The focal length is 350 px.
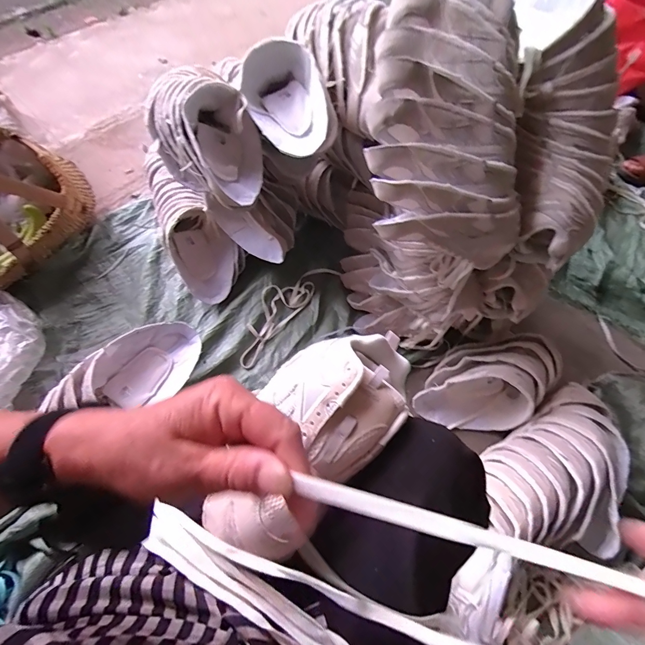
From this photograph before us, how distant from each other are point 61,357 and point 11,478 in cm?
70.0

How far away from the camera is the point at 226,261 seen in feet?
2.895

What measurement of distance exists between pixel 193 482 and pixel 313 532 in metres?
0.228

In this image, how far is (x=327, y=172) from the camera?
89.8 centimetres

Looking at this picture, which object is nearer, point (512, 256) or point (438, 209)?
point (438, 209)

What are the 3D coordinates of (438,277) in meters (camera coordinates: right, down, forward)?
(0.215, -0.085, 0.650)

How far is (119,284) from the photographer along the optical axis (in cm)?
87.9

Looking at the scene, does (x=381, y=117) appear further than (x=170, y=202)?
No

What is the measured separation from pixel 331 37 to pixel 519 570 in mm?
996

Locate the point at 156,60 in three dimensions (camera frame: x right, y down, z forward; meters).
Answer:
(-0.717, -1.129, 1.505)

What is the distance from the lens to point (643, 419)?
736 millimetres

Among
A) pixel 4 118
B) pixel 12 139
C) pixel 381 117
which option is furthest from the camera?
pixel 4 118

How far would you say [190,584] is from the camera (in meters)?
0.288

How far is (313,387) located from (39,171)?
947 mm

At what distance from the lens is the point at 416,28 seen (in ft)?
1.633

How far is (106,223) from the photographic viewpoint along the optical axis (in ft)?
3.097

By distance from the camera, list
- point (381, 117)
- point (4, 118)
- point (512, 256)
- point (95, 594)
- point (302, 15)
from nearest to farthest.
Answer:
point (95, 594), point (381, 117), point (512, 256), point (302, 15), point (4, 118)

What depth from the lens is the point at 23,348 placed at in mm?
714

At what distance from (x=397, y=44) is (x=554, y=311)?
774 millimetres

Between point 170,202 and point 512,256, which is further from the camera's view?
point 170,202

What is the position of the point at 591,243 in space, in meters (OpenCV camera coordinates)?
(0.764, -0.224, 0.993)

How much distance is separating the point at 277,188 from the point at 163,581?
31.32 inches

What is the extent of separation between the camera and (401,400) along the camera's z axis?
354 millimetres
